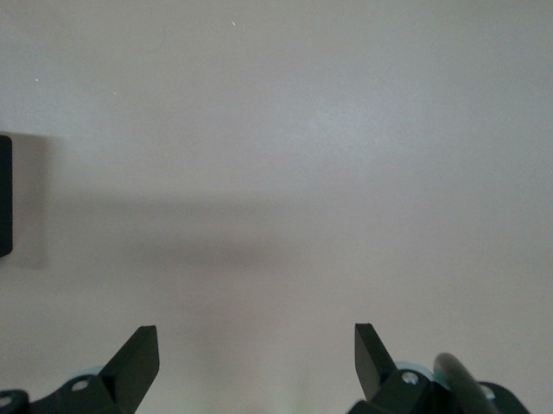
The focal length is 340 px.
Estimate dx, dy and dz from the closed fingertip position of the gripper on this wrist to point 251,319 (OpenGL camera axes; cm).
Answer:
(-4.2, -15.5, -47.9)

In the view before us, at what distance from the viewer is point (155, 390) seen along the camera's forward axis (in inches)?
26.41

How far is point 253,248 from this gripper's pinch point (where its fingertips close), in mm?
458

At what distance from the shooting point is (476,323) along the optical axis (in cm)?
63.2

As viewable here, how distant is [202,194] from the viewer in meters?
0.61

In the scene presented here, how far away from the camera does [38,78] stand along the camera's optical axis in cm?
58.3

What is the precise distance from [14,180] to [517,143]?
35.77 inches

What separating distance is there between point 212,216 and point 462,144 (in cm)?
46.3

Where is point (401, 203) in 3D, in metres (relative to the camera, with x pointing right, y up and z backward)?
(0.221, 0.009, -0.601)

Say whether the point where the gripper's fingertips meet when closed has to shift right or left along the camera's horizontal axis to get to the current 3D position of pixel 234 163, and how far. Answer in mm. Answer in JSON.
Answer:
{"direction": "left", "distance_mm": 68}

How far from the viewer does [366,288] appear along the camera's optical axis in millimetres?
627

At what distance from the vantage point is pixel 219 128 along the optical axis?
589mm

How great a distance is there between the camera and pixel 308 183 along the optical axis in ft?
1.97

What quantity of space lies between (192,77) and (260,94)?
0.12 metres

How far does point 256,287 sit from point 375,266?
22.6 cm

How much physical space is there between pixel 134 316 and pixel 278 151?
42.4 centimetres

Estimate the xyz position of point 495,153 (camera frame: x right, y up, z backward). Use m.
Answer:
(0.382, 0.096, -0.584)

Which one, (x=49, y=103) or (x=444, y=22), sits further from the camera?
(x=49, y=103)

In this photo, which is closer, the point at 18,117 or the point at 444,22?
the point at 444,22

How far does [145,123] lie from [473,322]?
0.71 meters

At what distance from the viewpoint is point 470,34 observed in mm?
555

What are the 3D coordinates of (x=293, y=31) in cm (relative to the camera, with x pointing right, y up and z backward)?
(2.5, 30.0, -56.2)

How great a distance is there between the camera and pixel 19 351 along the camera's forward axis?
66.4cm

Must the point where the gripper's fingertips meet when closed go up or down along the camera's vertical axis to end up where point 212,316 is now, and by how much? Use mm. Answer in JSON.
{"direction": "down", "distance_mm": 150}
